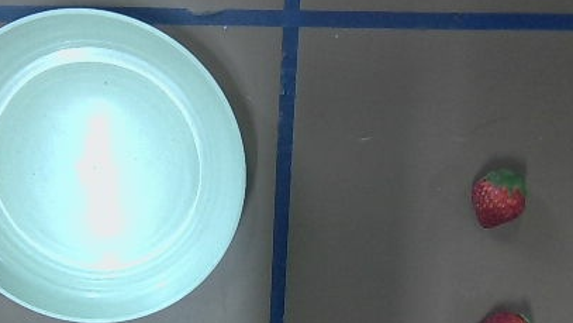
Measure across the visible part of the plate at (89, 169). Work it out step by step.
True size ≈ 19.8 cm
Edges: (87, 9), (87, 320)
Apparent size = 320 − 9 = 311 px
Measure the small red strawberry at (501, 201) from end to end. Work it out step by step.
True size ≈ 3.2 cm
Edges: (491, 171), (508, 221)
Apparent size = √((508 − 491)² + (221 − 171)²) = 53 px
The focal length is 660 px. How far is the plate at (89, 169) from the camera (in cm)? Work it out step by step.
Depth = focal length × true size ÷ apparent size = 660 × 19.8 ÷ 311 = 42.0 cm
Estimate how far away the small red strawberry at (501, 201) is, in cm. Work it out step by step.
Depth = focal length × true size ÷ apparent size = 660 × 3.2 ÷ 53 = 39.8 cm
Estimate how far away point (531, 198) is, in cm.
43.1
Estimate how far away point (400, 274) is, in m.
0.45
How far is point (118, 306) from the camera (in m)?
0.44
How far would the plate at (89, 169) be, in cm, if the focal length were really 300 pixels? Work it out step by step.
Depth = focal length × true size ÷ apparent size = 300 × 19.8 ÷ 311 = 19.1 cm
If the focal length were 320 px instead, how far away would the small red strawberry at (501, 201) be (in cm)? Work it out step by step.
Depth = focal length × true size ÷ apparent size = 320 × 3.2 ÷ 53 = 19.3 cm
